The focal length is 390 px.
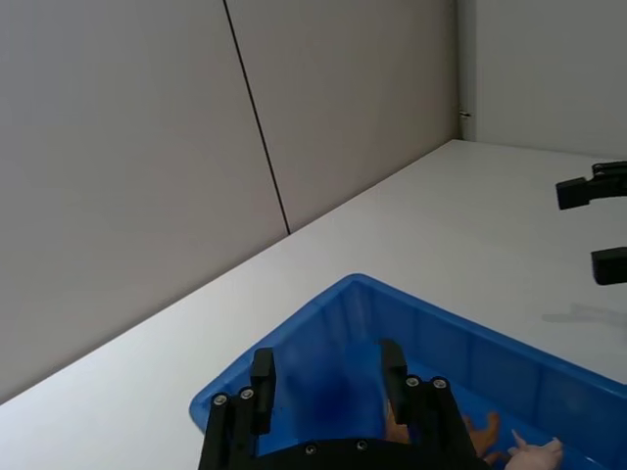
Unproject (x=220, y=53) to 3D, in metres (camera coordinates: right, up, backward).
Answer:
(-0.109, 0.204, -0.446)

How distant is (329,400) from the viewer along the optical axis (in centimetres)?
31.5

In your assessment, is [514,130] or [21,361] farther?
[514,130]

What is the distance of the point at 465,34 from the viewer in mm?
686

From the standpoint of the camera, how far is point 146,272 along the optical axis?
1.491ft

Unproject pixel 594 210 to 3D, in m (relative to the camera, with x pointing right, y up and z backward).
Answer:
(0.351, 0.024, -0.481)

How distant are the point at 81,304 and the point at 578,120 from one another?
747mm

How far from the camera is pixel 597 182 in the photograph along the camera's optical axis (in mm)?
252

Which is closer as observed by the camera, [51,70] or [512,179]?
[51,70]

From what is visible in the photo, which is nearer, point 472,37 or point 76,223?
point 76,223

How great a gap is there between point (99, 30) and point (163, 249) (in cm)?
23.5

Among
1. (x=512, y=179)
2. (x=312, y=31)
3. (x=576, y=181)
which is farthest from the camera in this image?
(x=512, y=179)

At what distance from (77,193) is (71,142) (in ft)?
0.166

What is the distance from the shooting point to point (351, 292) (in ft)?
1.110

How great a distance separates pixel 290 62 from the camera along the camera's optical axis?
50.8cm

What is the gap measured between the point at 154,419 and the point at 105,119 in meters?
0.291

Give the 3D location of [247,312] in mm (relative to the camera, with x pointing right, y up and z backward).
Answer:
(-76, -94, -436)

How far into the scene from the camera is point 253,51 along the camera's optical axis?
1.546 feet

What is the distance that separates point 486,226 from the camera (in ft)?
1.621

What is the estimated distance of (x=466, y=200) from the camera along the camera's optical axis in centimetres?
56.2

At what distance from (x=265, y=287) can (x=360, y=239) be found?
0.476 ft

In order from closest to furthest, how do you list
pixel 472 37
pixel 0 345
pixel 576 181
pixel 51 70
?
pixel 576 181, pixel 51 70, pixel 0 345, pixel 472 37

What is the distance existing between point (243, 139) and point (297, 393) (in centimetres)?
31.5
